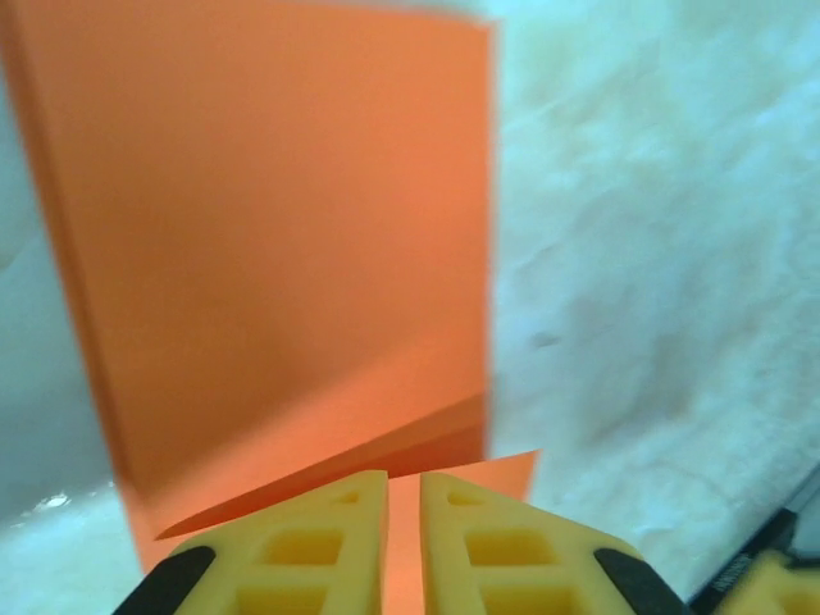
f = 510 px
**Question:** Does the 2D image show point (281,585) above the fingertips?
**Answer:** No.

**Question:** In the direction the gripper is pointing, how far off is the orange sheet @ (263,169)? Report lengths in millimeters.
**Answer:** The orange sheet @ (263,169) is 31 mm ahead.

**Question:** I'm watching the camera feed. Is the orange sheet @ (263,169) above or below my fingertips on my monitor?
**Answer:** The orange sheet @ (263,169) appears above the fingertips in the photo.

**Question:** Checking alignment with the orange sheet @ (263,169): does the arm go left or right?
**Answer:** Left!

